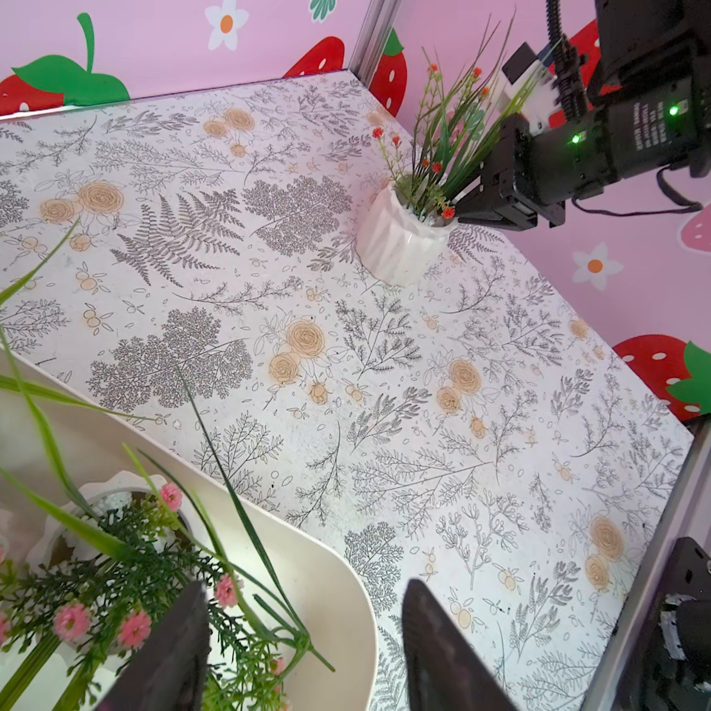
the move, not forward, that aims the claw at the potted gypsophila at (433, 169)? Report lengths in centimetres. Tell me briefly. Move the gripper 11.6 cm to the right and 7.6 cm up.
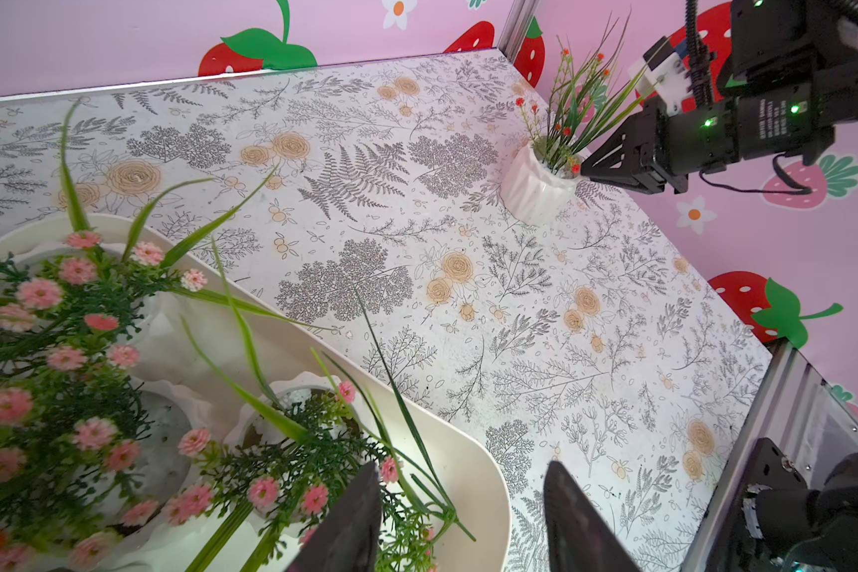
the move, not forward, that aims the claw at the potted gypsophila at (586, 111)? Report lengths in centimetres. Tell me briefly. Move the gripper 14.1 cm to the right and 8.0 cm up.
